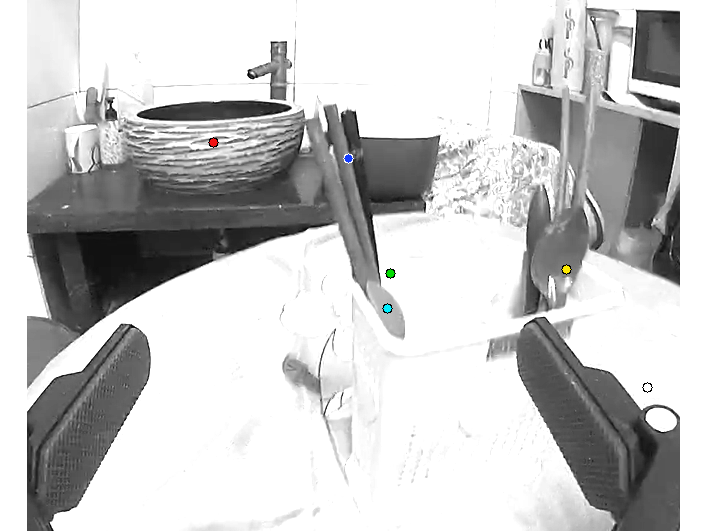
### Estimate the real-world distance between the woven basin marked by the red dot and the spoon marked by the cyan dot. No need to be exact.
The actual distance between the woven basin marked by the red dot and the spoon marked by the cyan dot is close to 24 inches.

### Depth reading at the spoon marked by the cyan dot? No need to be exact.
The distance from the camera to the spoon marked by the cyan dot is 9 inches.

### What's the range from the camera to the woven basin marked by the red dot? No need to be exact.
The depth of the woven basin marked by the red dot is 29 inches.

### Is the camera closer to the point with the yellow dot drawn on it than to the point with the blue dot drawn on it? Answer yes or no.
No

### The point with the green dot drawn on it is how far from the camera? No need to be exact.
The distance from the camera to the point with the green dot drawn on it is 10 inches.

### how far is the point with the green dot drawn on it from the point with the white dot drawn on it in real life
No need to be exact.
The distance separating the point with the white dot drawn on it and the point with the green dot drawn on it is roughly 12 inches.

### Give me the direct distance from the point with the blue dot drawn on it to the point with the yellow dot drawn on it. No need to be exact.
distance from the point with the blue dot drawn on it to the point with the yellow dot drawn on it is roughly 6 inches

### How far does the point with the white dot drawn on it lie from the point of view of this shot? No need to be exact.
The point with the white dot drawn on it sits 14 inches from the camera.

